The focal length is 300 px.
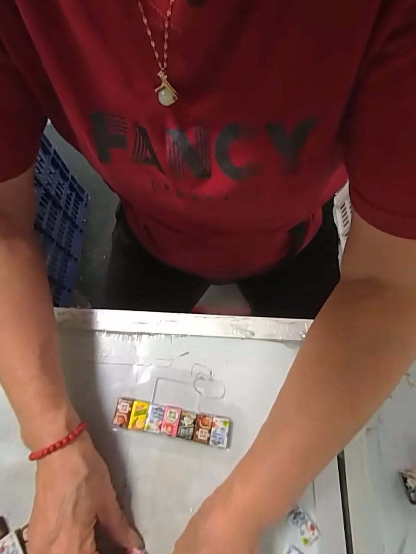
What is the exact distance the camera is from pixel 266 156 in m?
0.216

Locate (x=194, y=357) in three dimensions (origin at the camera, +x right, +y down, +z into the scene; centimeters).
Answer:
(-1.5, 8.9, 33.5)

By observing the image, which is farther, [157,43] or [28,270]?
[28,270]

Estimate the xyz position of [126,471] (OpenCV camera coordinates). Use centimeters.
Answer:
(-8.0, 19.1, 30.0)

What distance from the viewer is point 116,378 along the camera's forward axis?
327 mm

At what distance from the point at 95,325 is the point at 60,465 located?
0.136 metres

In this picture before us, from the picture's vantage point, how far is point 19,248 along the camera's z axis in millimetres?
271

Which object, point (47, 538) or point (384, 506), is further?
point (384, 506)

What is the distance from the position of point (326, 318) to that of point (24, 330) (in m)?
0.250

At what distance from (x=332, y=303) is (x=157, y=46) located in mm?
212

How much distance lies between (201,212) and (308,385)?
174mm

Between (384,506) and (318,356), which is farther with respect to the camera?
(384,506)

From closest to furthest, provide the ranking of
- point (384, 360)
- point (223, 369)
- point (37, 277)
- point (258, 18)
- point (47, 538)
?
point (258, 18), point (384, 360), point (47, 538), point (37, 277), point (223, 369)

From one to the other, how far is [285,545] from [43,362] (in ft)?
0.883

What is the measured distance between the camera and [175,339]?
0.340 m

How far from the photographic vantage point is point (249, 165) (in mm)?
224

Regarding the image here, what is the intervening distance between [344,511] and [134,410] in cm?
22.0

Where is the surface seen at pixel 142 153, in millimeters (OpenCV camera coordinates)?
(-52, -98, 235)

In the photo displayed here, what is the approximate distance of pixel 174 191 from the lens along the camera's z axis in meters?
0.255

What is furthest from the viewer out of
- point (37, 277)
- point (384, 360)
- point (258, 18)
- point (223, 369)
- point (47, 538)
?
point (223, 369)

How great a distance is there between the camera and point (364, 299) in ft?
0.701

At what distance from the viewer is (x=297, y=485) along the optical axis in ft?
0.753

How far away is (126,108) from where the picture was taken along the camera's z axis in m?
0.207
